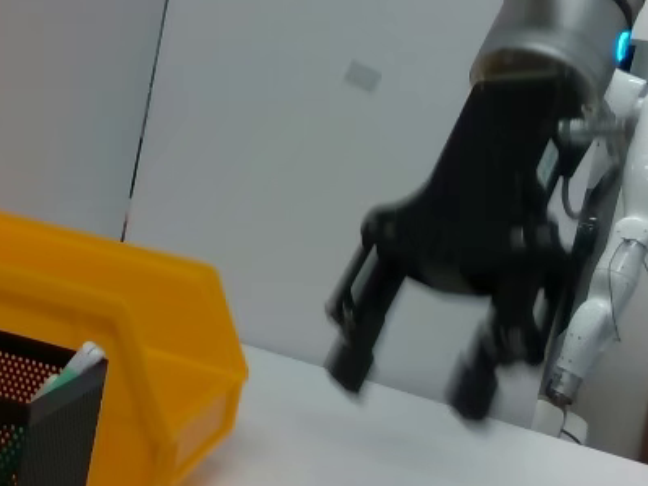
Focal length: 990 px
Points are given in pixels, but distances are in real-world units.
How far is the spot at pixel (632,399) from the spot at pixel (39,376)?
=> 261 cm or so.
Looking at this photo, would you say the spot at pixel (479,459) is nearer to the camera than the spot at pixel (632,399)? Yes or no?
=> Yes.
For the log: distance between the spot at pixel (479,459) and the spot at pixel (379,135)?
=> Roughly 29 cm.
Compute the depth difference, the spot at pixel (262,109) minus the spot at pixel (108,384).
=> About 41 cm further away.
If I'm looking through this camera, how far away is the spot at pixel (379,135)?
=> Roughly 87 cm from the viewpoint.
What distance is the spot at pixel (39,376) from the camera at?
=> Roughly 41 cm from the viewpoint.
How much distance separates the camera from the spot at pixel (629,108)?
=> Close to 234 cm.
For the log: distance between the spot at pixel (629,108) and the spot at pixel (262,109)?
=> ~165 cm
